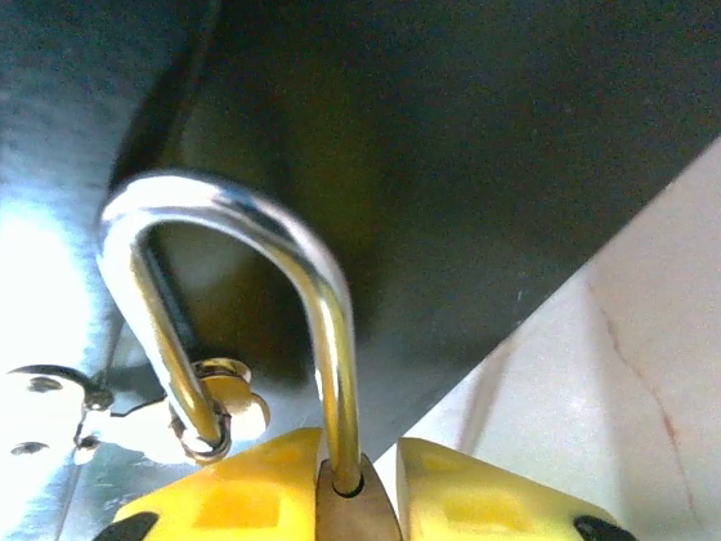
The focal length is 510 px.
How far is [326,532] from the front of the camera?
7.3cm

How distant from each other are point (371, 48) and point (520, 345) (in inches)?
2.55

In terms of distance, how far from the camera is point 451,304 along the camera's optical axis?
0.287 ft

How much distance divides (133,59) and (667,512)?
88 mm

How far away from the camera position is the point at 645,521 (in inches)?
2.89

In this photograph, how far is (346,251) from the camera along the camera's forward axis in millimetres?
72

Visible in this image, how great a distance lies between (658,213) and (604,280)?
13 millimetres

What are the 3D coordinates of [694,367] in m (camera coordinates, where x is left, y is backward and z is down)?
(-0.047, -0.071, 0.014)

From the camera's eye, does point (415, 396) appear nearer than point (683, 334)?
No

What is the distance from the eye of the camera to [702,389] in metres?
0.069

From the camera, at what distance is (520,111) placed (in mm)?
61

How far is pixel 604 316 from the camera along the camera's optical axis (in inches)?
3.25

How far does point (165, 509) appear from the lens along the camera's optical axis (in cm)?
6.5

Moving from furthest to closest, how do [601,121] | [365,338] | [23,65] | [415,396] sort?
[415,396], [365,338], [601,121], [23,65]

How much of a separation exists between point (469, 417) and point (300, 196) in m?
0.065

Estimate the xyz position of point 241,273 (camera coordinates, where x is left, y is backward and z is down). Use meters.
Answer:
(0.016, -0.069, 0.000)

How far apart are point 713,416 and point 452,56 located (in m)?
0.059

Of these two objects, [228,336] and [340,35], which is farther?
[228,336]

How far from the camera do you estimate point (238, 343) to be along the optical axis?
0.080 m

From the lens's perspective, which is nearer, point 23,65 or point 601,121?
point 23,65

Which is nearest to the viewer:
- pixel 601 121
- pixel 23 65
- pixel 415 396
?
pixel 23 65

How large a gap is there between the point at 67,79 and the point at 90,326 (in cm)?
3.6

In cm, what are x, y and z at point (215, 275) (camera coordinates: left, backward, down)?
(1.9, -6.8, 0.1)
